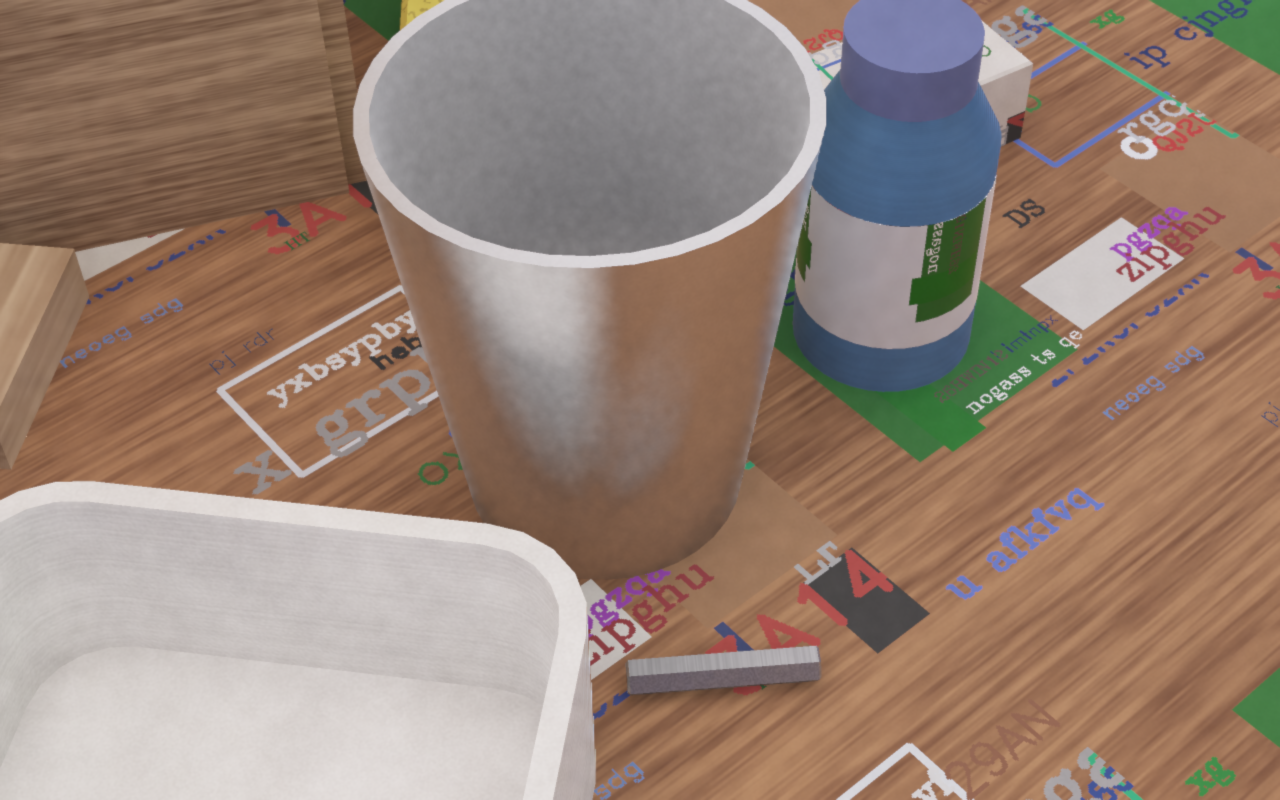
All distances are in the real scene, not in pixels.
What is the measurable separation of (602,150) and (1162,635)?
16.0 cm

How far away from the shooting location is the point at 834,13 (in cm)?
51.9

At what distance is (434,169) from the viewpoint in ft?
1.317

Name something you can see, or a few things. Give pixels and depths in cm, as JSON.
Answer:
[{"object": "bottle", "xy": [898, 198], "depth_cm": 41.7}]

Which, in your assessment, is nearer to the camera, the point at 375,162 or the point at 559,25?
the point at 375,162

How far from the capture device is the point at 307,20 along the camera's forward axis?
47.1 centimetres

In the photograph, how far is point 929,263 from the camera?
43.1cm

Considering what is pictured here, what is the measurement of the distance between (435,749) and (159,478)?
0.103 metres

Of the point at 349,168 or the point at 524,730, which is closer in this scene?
the point at 524,730

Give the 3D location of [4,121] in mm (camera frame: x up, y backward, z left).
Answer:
(67, -465, 154)

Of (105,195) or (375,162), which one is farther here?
(105,195)

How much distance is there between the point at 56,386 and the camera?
1.533 ft

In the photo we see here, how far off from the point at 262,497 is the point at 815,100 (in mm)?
163

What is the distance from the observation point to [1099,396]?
1.509 feet

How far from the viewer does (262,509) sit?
37.3 centimetres

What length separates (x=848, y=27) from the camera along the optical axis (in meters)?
0.411

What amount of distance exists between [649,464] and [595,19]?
9.4 centimetres

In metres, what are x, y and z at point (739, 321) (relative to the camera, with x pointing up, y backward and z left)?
(0.015, -0.367, -0.019)
